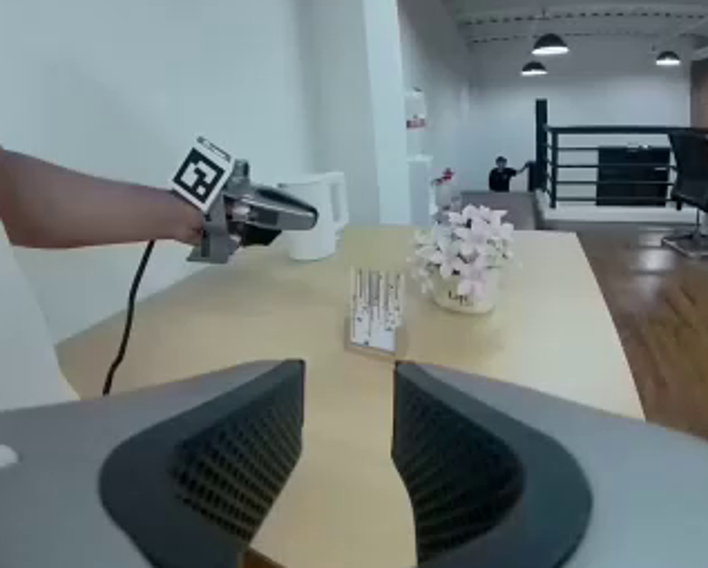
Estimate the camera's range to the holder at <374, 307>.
0.553 meters

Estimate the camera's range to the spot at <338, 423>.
0.453 meters

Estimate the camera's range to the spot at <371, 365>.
0.550 meters

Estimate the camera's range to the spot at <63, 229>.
0.306 meters

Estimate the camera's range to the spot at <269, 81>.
1.026 meters

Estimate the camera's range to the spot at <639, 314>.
1.643 meters

